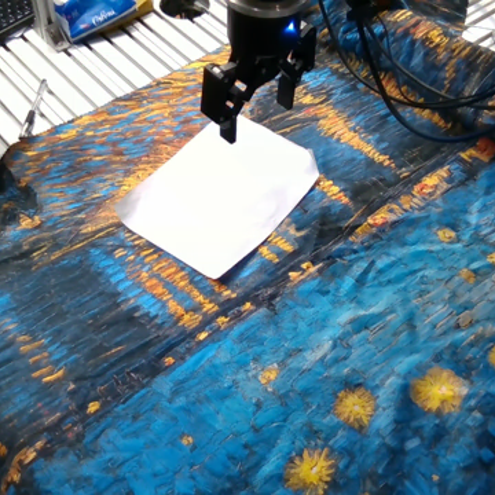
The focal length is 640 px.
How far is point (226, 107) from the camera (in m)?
0.677
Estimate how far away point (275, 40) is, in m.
0.619
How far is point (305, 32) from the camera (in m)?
0.686
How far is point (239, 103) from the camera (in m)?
0.679
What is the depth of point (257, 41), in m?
0.618
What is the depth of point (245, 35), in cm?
61.7
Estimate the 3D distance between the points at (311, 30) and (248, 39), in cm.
9.9
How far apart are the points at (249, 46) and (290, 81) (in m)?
0.115
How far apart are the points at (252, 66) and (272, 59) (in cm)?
3.0
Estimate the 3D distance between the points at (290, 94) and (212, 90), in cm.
12.7
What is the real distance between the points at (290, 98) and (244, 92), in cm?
9.5
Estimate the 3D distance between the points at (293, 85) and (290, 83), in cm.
0.5
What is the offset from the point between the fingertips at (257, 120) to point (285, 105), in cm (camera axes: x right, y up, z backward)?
3.3, 2.1, -1.6
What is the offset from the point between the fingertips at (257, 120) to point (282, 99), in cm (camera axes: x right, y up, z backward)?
3.0, 2.7, -1.4
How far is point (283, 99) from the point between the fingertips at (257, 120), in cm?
4.3
